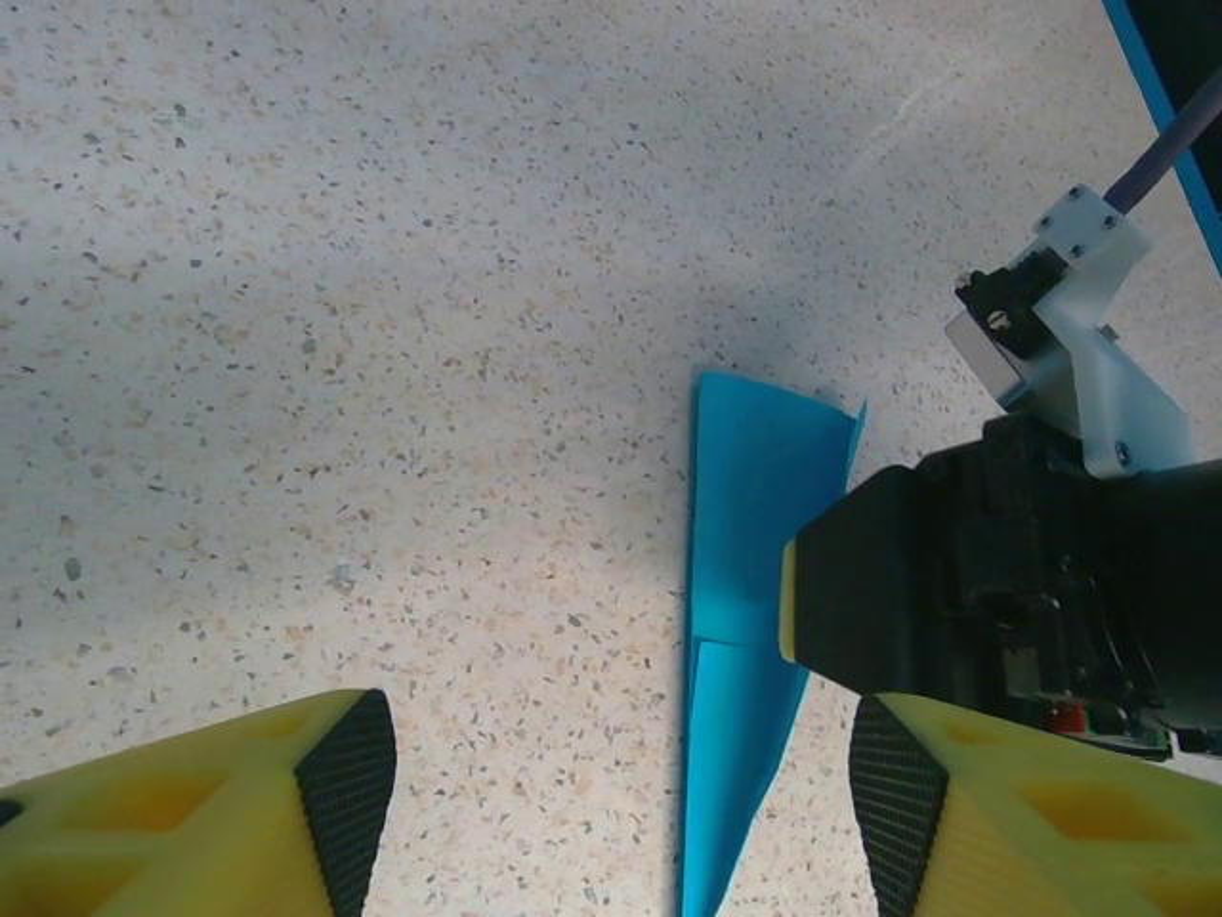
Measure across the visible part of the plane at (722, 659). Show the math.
Real size ≈ 17.6 cm
Opposite edges: (677, 864), (782, 391)
Size in the image = √((782 - 677)² + (864 - 391)²) = 485 px
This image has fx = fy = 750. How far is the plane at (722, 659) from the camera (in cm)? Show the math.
Distance from the camera = focal length · real size / size in the image = 750 · 17.6 / 485 = 27.2 cm
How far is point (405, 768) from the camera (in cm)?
20.4
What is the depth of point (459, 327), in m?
0.250
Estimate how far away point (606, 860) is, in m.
0.222
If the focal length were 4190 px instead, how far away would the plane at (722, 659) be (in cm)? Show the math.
Distance from the camera = focal length · real size / size in the image = 4190 · 17.6 / 485 = 152.0 cm
